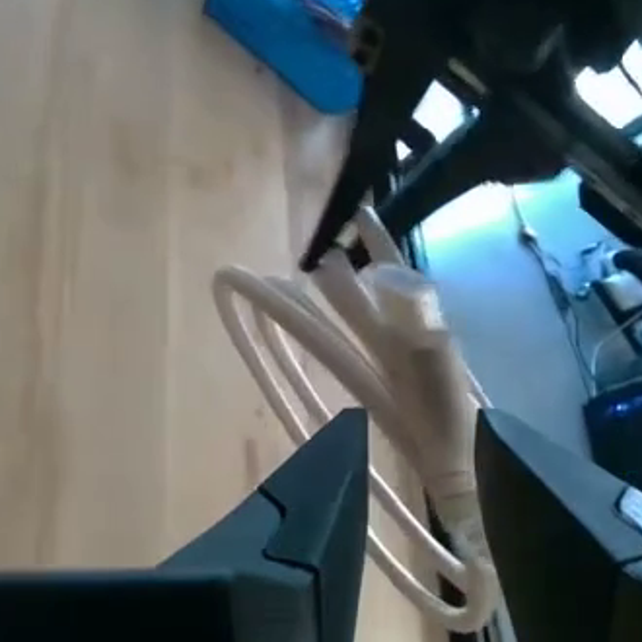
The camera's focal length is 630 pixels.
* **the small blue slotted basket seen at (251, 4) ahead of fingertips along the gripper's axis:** 40.0 centimetres
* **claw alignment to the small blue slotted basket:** 9.6 centimetres to the left, then 11.2 centimetres up
